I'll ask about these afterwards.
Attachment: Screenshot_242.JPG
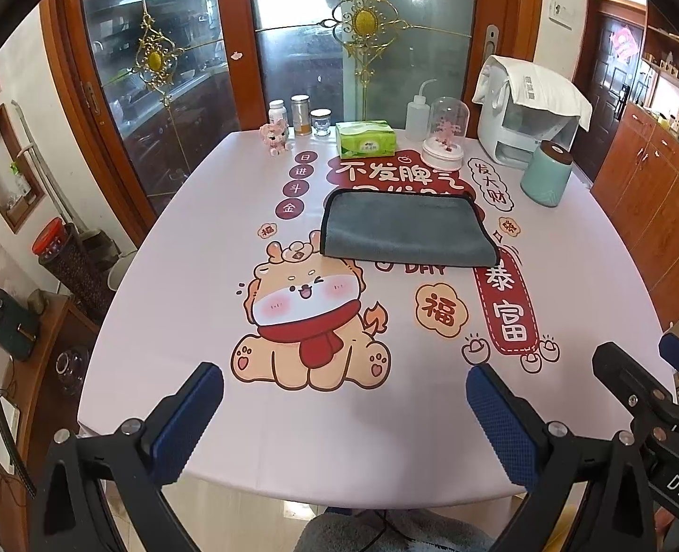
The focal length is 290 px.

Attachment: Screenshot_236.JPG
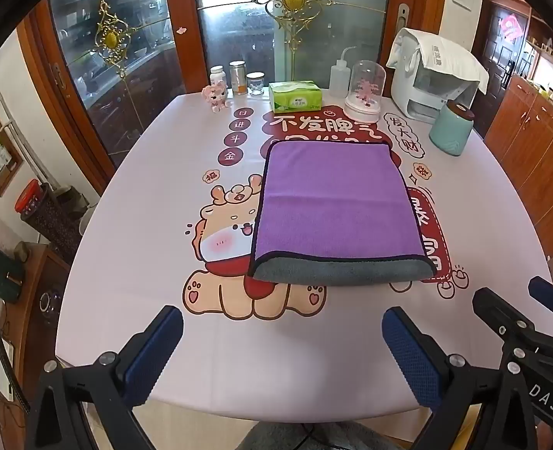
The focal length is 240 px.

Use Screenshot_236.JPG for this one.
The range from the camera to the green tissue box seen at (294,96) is 568mm.
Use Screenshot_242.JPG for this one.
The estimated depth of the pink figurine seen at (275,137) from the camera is 657mm.
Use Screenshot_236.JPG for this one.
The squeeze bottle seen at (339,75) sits 611mm from the camera.
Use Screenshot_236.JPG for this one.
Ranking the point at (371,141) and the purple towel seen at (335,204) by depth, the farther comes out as the point at (371,141).
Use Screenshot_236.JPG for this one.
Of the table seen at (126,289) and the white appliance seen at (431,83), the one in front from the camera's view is the table.
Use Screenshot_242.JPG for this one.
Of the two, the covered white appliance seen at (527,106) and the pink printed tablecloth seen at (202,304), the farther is the covered white appliance.
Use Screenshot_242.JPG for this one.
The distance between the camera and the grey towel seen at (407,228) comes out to 487mm.
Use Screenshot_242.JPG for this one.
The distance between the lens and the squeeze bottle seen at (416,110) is 657mm.
